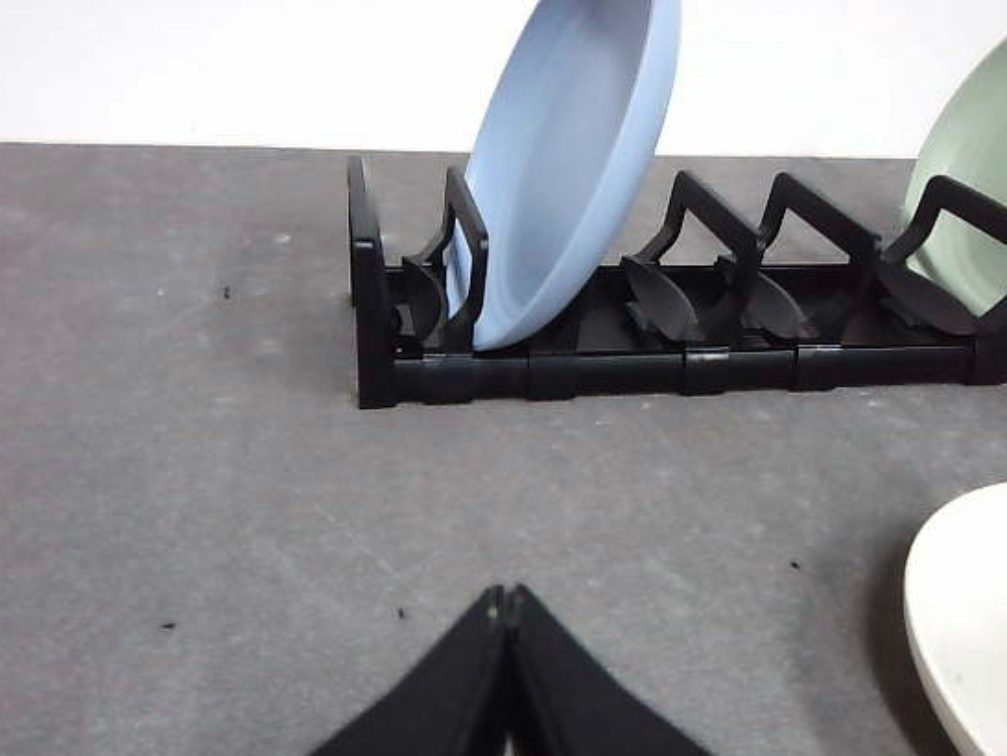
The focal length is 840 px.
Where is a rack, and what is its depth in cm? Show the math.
Pixel: (740, 321)
Edges: (712, 192), (719, 391)
Apparent size = sqrt((719 - 712)^2 + (391 - 192)^2) = 199 px
True size: about 10.1 cm
Distance from the camera = focal length * true size / apparent size = 840 * 10.1 / 199 = 42.6 cm
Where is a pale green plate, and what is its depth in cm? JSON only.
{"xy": [1006, 137], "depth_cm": 49.3}
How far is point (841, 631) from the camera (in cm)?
28.5
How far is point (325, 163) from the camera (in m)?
0.645
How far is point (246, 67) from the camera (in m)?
0.636
